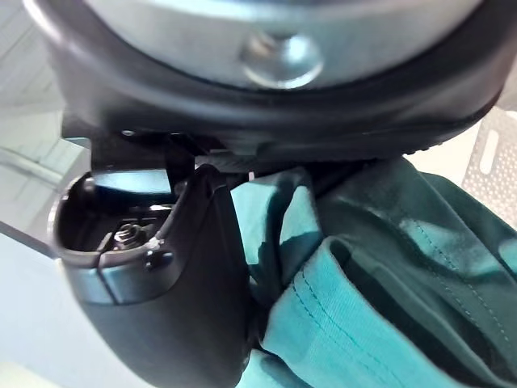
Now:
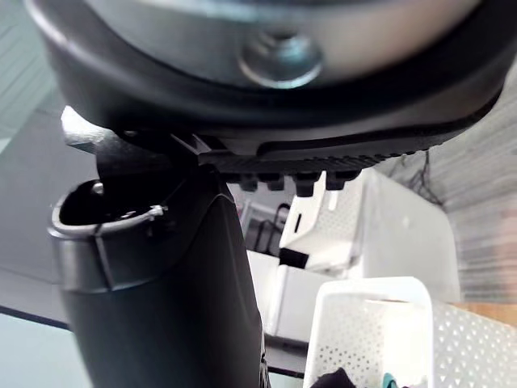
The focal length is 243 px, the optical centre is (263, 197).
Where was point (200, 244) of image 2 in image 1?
on the gripper
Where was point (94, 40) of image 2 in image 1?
on the gripper
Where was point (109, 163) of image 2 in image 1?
on the gripper
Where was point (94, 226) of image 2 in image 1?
on the gripper
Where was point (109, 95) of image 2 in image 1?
on the gripper
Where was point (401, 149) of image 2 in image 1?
on the gripper
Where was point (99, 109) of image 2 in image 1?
on the gripper
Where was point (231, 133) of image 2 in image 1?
on the gripper
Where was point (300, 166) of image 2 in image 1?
on the gripper
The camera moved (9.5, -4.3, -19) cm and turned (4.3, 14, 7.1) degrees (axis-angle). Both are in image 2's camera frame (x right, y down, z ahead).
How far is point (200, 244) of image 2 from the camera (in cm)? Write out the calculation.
Same point in image 1: it moves with the camera, so can't triangulate
Estimated depth ≈ 6.3 cm
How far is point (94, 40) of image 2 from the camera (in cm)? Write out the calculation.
Same point in image 1: it moves with the camera, so can't triangulate
Estimated depth ≈ 4.8 cm
